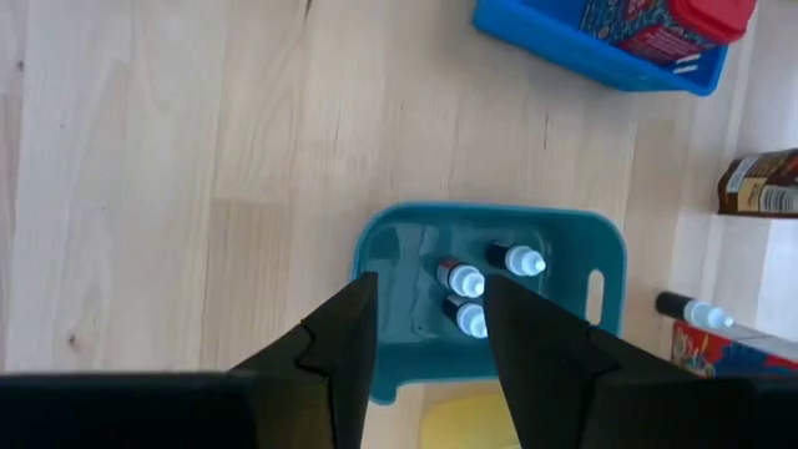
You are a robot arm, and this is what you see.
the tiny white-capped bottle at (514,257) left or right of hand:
right
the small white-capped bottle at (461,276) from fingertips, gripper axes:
right: 26 millimeters; down: 54 millimeters; forward: 110 millimeters
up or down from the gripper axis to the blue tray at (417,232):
down
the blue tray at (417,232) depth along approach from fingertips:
144 millimeters
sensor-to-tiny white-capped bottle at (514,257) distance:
238 millimeters
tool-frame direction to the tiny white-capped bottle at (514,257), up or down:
down
